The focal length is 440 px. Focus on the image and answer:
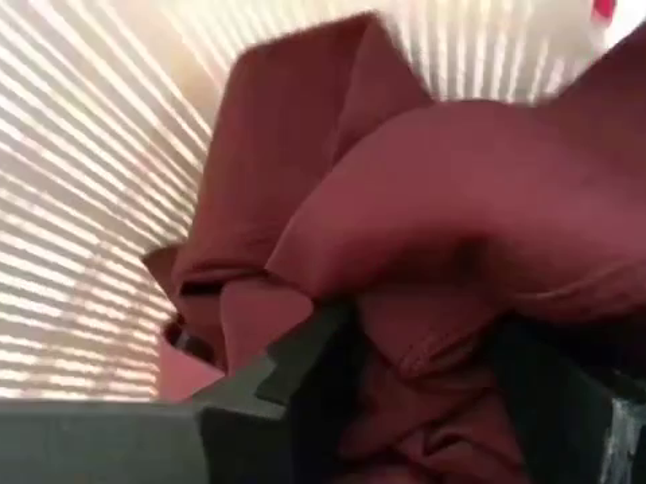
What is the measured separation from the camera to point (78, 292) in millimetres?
114

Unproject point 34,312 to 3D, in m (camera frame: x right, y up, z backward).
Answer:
(-0.065, -0.016, -0.105)

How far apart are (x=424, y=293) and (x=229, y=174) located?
57 mm

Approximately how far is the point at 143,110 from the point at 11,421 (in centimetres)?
9.5

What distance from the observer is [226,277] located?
110 mm

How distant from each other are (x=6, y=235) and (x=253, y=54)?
68mm

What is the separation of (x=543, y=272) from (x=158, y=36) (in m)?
0.10

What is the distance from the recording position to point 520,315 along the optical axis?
0.09 meters

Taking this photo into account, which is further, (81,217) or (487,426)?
(81,217)

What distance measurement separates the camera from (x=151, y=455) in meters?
0.04

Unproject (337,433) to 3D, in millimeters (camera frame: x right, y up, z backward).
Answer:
(3, -37, -85)

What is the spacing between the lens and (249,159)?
4.36 inches

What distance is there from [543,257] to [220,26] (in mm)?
90

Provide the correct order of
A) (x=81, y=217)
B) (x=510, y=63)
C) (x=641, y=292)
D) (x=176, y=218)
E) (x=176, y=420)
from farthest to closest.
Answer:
(x=176, y=218), (x=81, y=217), (x=510, y=63), (x=641, y=292), (x=176, y=420)

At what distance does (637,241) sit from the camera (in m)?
0.06

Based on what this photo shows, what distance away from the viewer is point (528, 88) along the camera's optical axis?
0.09 metres

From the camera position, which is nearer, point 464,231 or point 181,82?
point 464,231

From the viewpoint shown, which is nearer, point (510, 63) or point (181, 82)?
point (510, 63)

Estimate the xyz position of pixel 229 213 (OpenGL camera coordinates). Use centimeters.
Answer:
(-2.3, 0.7, -11.0)

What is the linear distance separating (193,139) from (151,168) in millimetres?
17

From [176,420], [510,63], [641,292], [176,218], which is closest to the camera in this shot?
[176,420]

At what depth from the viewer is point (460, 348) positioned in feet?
0.29

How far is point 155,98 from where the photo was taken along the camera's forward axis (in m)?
0.12
